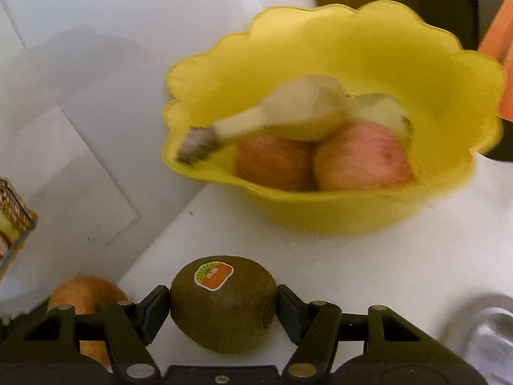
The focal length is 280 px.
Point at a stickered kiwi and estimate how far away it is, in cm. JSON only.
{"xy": [223, 303], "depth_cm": 11.8}
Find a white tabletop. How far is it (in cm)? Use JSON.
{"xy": [348, 266], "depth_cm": 16.3}
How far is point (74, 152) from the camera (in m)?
0.164
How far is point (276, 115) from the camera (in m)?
0.104
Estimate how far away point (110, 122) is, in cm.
17.6
